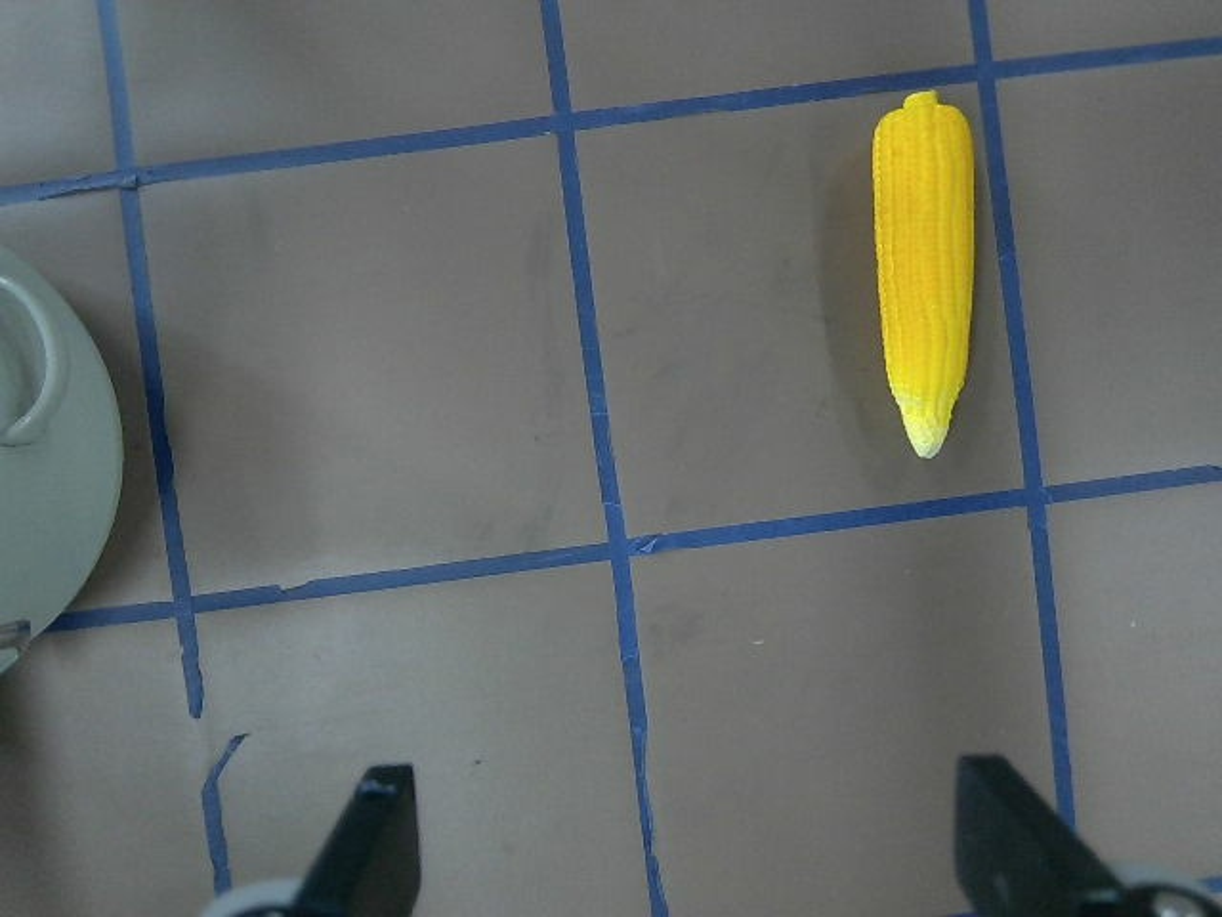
Hey, how wide's the corn seen at (923, 138)? A rough figure will do. Don't use digits.

Five centimetres.

How long would the corn seen at (923, 138) be if I held it up to a ruler? A rough figure will do. Don't use digits.

Nineteen centimetres.

Let me know the depth of the corn seen at (923, 138). A rough figure will do. Don't use digits.

Forty-five centimetres.

